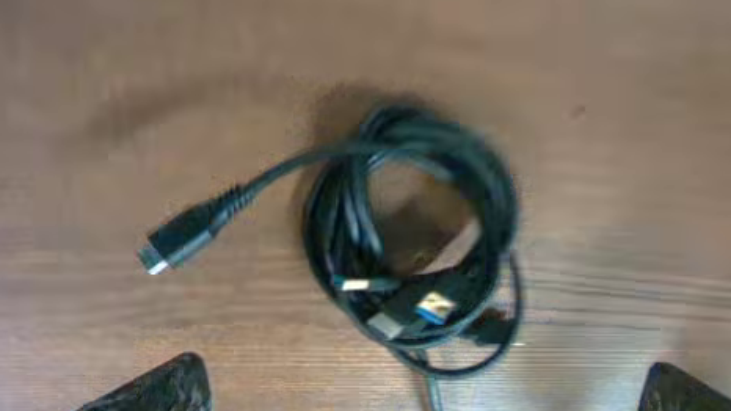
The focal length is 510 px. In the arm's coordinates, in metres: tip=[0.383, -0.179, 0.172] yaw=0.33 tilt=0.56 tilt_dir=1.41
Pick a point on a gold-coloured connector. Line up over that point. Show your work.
Gold-coloured connector: at (432, 305)
Where the gripper would land: (336, 282)
Gap right in the picture ≈ 0.048 m
Gap up in the picture ≈ -0.011 m
Picture right, in the arm's axes = (cos(yaw), sin(yaw)) = (cos(0.33), sin(0.33)) = (0.946, 0.324)
Picture up, in the arm's axes = (-sin(yaw), cos(yaw)) = (-0.324, 0.946)
Move = gap right × picture right + gap up × picture up = 0.048 × (0.946, 0.324) + (-0.011) × (-0.324, 0.946) = (0.049, 0.005) m
Target = tip + move = (0.383, -0.179) + (0.049, 0.005) = (0.432, -0.174) m
Distance to move = √(0.049² + 0.005²) = 0.049 m
Already lined up (within 0.02 m)? 0.049 ≥ 0.02, so no
